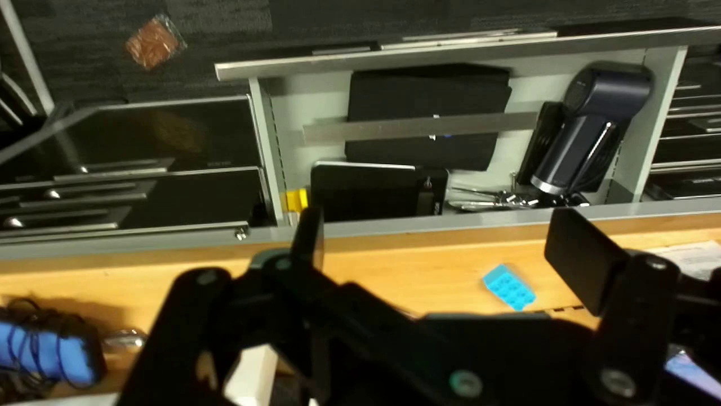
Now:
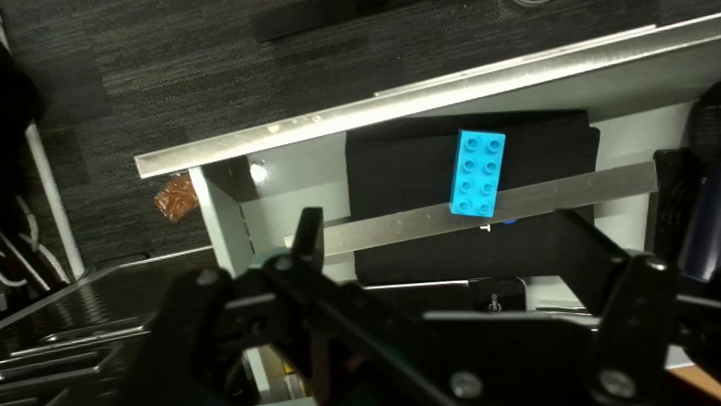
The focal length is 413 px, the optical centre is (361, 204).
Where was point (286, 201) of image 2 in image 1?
[305, 101]
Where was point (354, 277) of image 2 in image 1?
[343, 155]
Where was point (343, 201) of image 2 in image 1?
[344, 105]
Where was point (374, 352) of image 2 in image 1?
on the gripper
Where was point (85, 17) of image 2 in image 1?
out of view
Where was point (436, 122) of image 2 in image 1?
[414, 63]
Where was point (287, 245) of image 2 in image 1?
[300, 130]
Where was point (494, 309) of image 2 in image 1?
[427, 187]
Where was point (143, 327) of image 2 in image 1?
[168, 170]
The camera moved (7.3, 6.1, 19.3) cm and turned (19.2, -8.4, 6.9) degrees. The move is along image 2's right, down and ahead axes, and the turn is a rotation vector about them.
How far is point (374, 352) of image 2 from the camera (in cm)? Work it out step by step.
Match in image 1: it moves with the camera, so can't triangulate
Depth by eye: about 7.8 cm
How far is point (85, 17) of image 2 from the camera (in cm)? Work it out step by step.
Match in image 1: out of view, so can't triangulate
Depth by eye: about 115.4 cm
